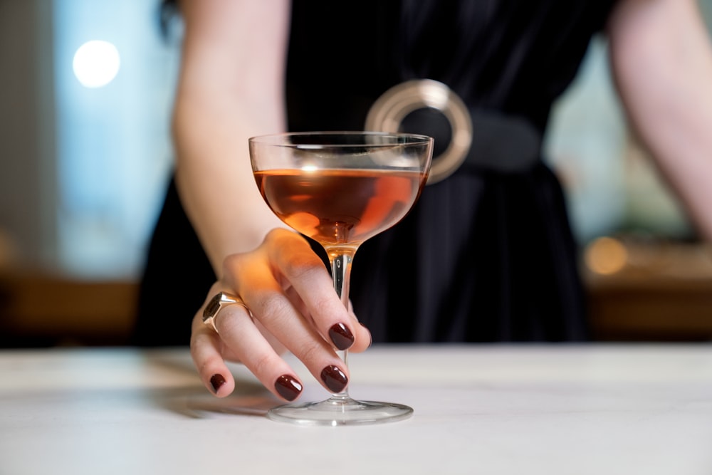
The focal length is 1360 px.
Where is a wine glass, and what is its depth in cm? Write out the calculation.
Position in the image: (340, 219)
Edge pixels: (338, 424), (340, 132)
Size in pixels = √((340 - 338)² + (424 - 132)²) = 292 px
True size ≈ 14.5 cm
Depth = focal length × true size / size in pixels = 1360 × 14.5 / 292 = 67.5 cm
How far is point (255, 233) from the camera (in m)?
0.812
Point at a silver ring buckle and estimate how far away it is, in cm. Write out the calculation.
Position in the image: (423, 99)
Edge pixels: (386, 90), (469, 149)
Size in pixels = √((469 - 386)² + (149 - 90)²) = 102 px
True size ≈ 7.7 cm
Depth = focal length × true size / size in pixels = 1360 × 7.7 / 102 = 102.7 cm
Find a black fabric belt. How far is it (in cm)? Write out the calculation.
Position in the image: (456, 129)
Edge pixels: (375, 102), (539, 159)
Size in pixels = √((539 - 375)² + (159 - 102)²) = 174 px
True size ≈ 13.4 cm
Depth = focal length × true size / size in pixels = 1360 × 13.4 / 174 = 104.7 cm
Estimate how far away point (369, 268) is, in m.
1.058
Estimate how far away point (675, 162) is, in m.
1.119
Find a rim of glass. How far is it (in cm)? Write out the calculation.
Position in the image: (342, 133)
Edge pixels: (248, 139), (433, 139)
Size in pixels = 433 - 248 = 185 px
True size ≈ 9.3 cm
Depth = focal length × true size / size in pixels = 1360 × 9.3 / 185 = 68.4 cm
